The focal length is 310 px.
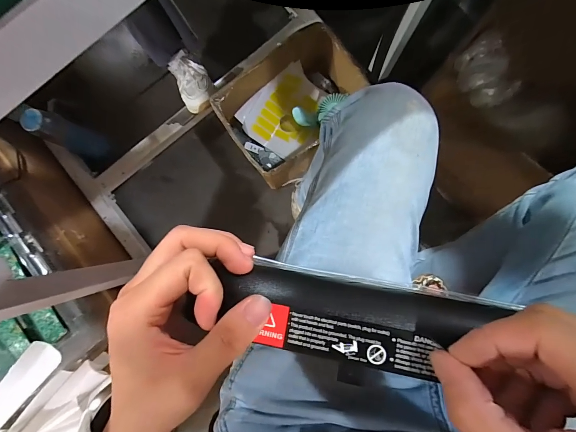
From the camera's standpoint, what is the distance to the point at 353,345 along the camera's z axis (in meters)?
0.167

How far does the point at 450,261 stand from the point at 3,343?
2.664 ft

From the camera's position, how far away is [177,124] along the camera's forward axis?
84.0cm

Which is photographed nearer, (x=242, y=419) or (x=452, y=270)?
(x=242, y=419)

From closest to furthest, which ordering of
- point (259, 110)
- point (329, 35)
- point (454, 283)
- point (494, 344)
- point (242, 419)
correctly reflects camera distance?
point (494, 344), point (242, 419), point (454, 283), point (329, 35), point (259, 110)

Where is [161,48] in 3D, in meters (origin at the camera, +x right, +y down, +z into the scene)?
(-0.298, -0.396, 0.730)

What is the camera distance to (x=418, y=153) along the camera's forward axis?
0.312m

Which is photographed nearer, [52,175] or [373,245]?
[373,245]

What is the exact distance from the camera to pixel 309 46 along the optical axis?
0.750m

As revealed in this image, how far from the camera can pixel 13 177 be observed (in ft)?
2.191

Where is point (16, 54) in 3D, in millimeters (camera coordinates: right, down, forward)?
(-135, -80, 153)

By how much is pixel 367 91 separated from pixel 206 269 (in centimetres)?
28.9

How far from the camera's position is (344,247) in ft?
0.991

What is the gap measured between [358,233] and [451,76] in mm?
413

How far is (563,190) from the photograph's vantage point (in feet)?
1.099

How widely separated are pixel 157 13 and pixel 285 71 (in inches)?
12.46

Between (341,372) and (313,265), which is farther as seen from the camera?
(313,265)

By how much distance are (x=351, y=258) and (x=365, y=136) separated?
12.4cm

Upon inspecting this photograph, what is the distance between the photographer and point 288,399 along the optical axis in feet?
0.931

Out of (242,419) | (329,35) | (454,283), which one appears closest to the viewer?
(242,419)

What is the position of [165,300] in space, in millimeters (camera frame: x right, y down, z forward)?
(-64, 44, 160)

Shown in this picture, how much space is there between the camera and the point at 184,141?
949 mm
